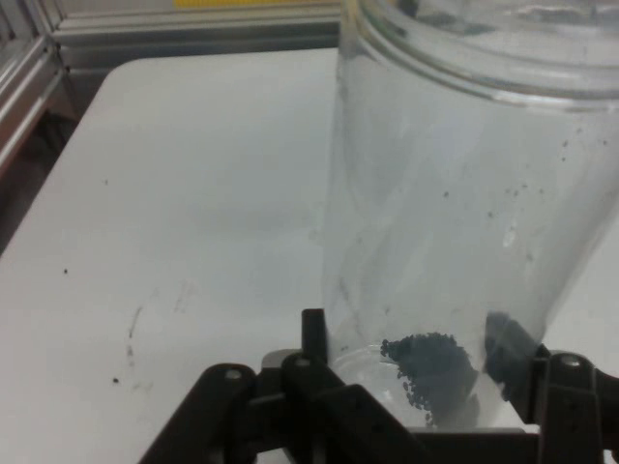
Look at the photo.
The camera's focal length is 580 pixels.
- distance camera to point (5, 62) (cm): 65.0
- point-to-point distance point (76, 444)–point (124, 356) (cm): 4.9
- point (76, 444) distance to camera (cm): 27.7
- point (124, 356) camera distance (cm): 31.1
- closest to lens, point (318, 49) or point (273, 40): point (318, 49)
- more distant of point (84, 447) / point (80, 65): point (80, 65)
